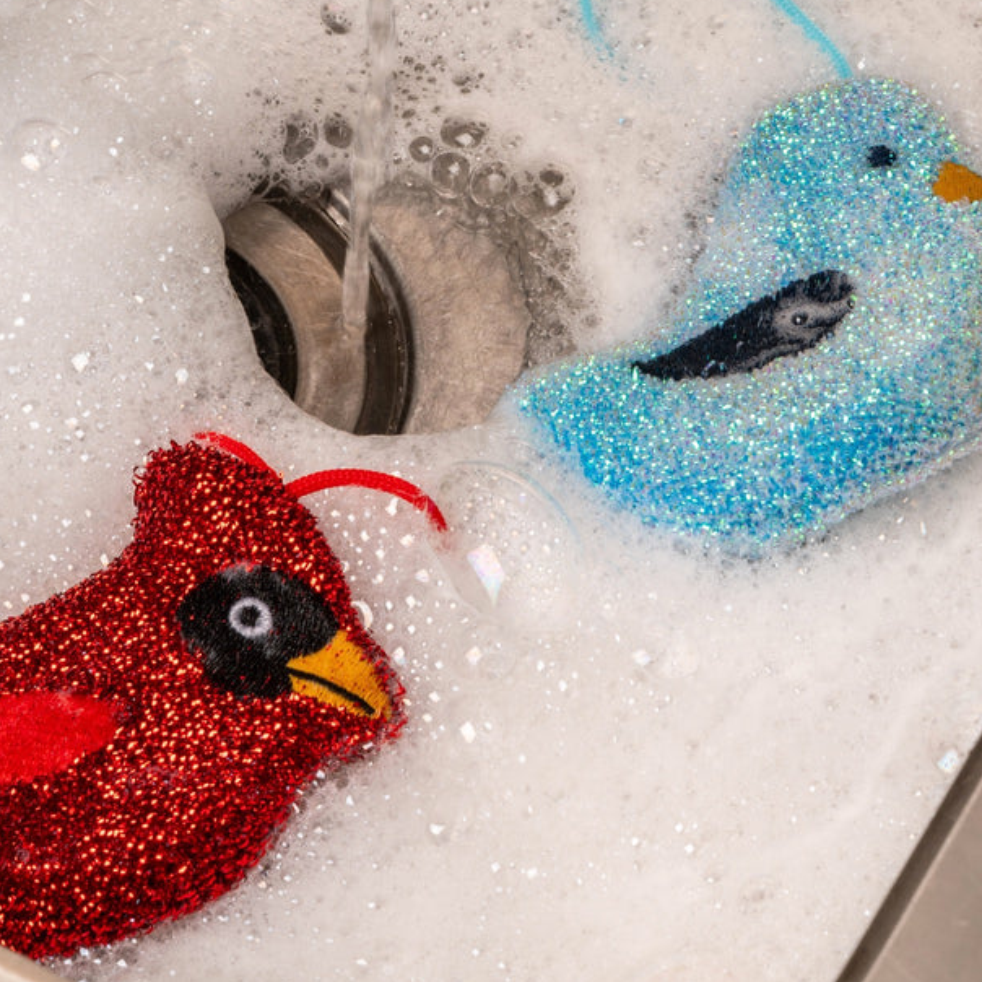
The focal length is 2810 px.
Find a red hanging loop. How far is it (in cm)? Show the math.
Pixel: (337, 478)
Edge pixels: (197, 439), (441, 509)
Size in pixels = sqrt((441 - 197)^2 + (509 - 439)^2) = 254 px
Physical size: about 4.7 cm
Depth = focal length * physical size / size in pixels = 2810 * 4.7 / 254 = 52.0 cm
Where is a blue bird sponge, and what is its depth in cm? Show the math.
Pixel: (810, 334)
Edge pixels: (636, 509), (964, 169)
Size in pixels = sqrt((964 - 636)^2 + (509 - 169)^2) = 472 px
Physical size: about 9.0 cm
Depth = focal length * physical size / size in pixels = 2810 * 9.0 / 472 = 53.6 cm
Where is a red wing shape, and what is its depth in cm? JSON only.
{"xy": [10, 737], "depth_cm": 47.9}
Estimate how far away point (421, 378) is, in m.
0.567
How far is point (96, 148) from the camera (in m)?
0.566
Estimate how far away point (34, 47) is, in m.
0.577
